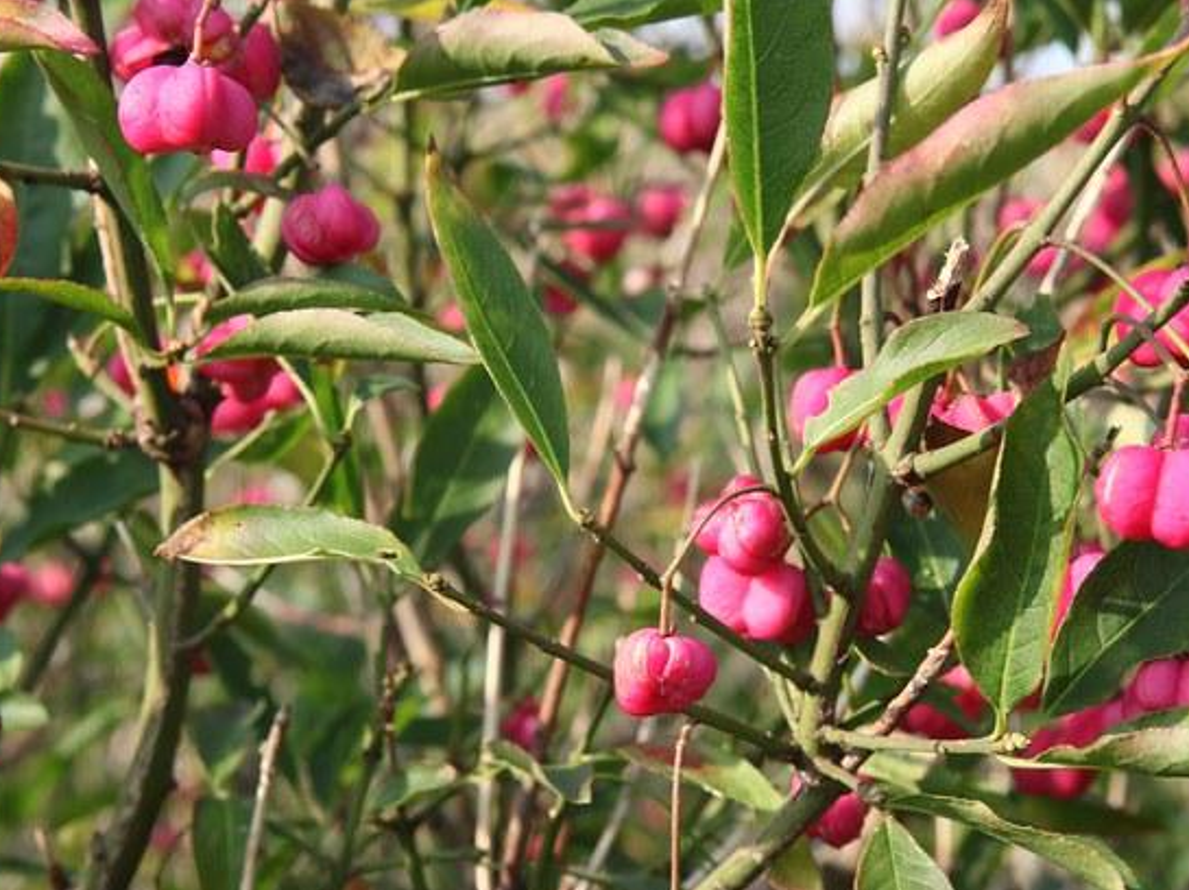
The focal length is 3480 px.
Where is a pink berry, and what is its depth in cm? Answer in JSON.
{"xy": [186, 110], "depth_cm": 36.6}
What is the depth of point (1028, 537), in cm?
33.6
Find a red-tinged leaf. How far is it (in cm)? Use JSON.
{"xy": [961, 166], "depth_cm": 30.8}
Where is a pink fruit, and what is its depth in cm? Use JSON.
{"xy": [1163, 494], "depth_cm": 34.3}
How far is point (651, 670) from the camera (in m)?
0.34
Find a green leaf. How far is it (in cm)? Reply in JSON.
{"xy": [773, 38], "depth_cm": 32.2}
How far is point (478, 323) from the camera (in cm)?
34.8
